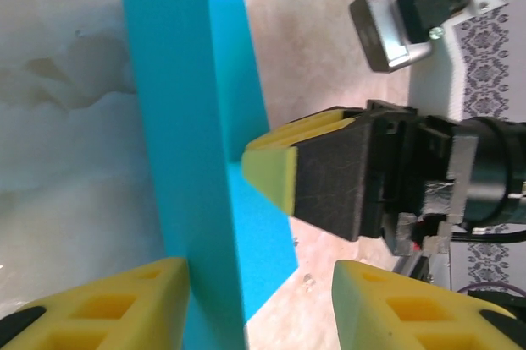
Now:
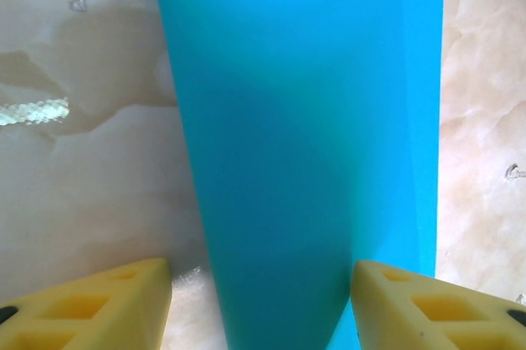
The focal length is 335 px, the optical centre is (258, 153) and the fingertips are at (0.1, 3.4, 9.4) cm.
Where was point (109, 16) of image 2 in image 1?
[97, 41]
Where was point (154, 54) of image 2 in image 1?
[121, 62]
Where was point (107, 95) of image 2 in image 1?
[97, 85]
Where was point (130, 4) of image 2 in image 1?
[107, 35]
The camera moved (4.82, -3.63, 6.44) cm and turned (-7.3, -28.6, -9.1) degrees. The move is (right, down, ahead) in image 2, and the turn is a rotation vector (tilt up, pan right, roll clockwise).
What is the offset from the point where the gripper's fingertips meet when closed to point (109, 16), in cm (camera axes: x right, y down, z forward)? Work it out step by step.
In image 1: (97, 41)
Lens distortion: small
Without the rotation = (97, 41) rotated by (7.3, 28.6, 9.1) degrees = (293, -7)
Shift in x = 293 − 109 = 184 px
Pixels from centre = 293 − 258 = 35 px
Depth = (focal length × move right − pixels from centre × move ahead) ÷ shift = (335 × 4.82 − 35 × 6.44) ÷ 184 = (1614.7 − 225.4) ÷ 184 = 1389.3 ÷ 184 = 7.6 cm
Right of the camera = (x − centre x) × depth ÷ focal length = (109 − 258) × 7.6 ÷ 335 = -3.4 cm
Down from the camera = (y − centre y) × depth ÷ focal length = (16 − 153) × 7.6 ÷ 335 = -3.1 cm
From the fingertips = (right, down, depth) − fingertips = (-3.4, -3.1, 7.6) − (0.1, 3.4, 9.4) = (-3.5, -6.5, -1.8) cm
Would closing now pinch that exact spot? no
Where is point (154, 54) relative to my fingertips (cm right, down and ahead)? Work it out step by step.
In image 1: (121, 62)
Lens distortion: small
Without the rotation = (121, 62) rotated by (7.3, 28.6, 9.1) degrees = (312, 14)
Shift in x = 312 − 154 = 158 px
Pixels from centre = 312 − 258 = 54 px
Depth = (focal length × move right − pixels from centre × move ahead) ÷ shift = (335 × 4.82 − 54 × 6.44) ÷ 158 = (1614.7 − 347.76) ÷ 158 = 1266.94 ÷ 158 = 8.0 cm
Right of the camera = (x − centre x) × depth ÷ focal length = (154 − 258) × 8.0 ÷ 335 = -2.5 cm
Down from the camera = (y − centre y) × depth ÷ focal length = (54 − 153) × 8.0 ÷ 335 = -2.4 cm
From the fingertips = (right, down, depth) − fingertips = (-2.5, -2.4, 8.0) − (0.1, 3.4, 9.4) = (-2.6, -5.8, -1.4) cm
Would closing now pinch that exact spot? no
